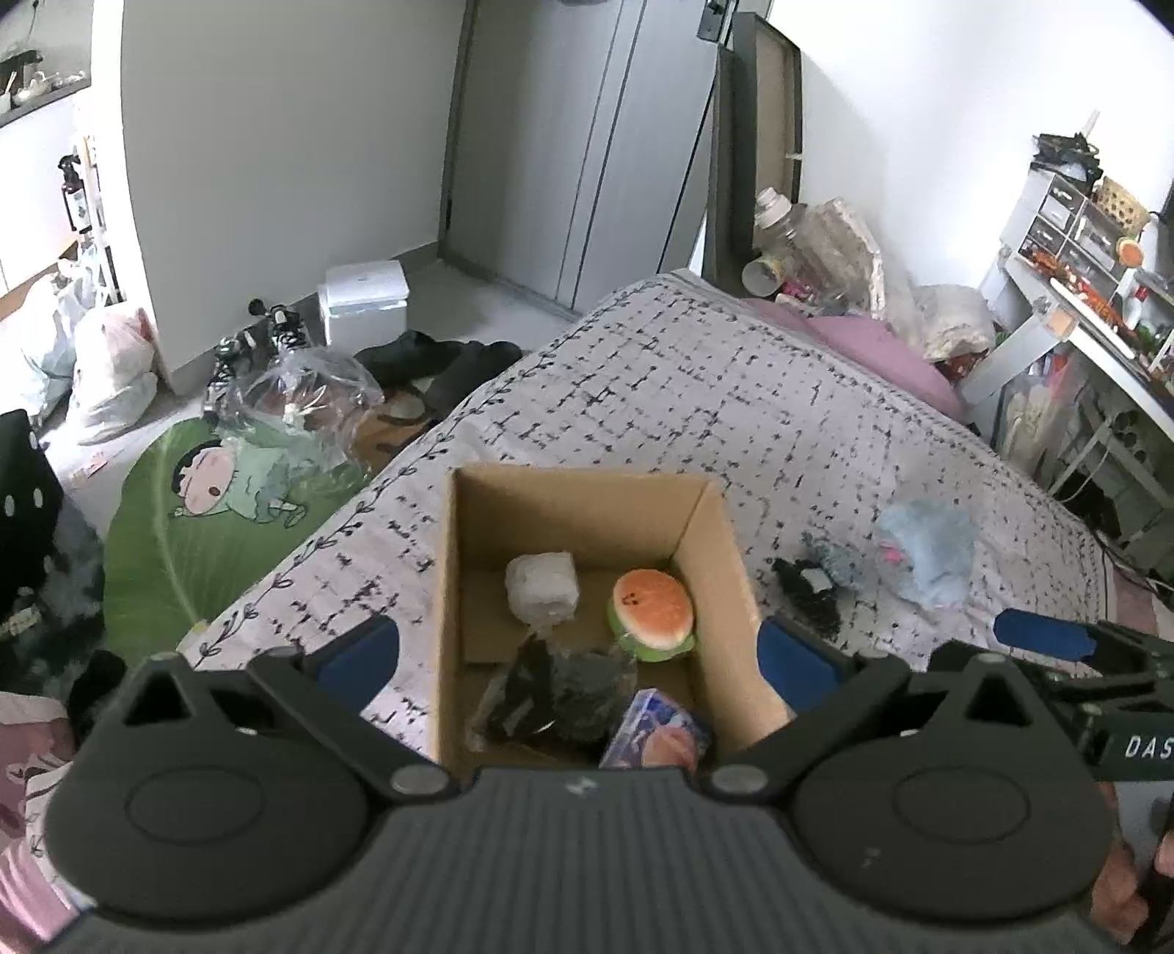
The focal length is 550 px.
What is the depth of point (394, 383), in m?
1.115
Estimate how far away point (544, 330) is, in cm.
141.4
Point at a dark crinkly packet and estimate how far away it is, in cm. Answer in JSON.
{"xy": [566, 694], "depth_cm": 27.8}
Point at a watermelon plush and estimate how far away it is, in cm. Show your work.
Location: (654, 606)
Edge pixels: (607, 618), (693, 613)
Apparent span = √((693 − 607)² + (618 − 613)²) = 86 px
Actual span ≈ 5.2 cm
Depth = focal length × actual span ÷ apparent span = 550 × 5.2 ÷ 86 = 33.3 cm
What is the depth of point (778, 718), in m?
0.223
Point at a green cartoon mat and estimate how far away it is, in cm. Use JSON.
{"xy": [213, 507], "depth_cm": 84.2}
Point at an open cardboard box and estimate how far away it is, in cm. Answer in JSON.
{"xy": [705, 544], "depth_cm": 31.6}
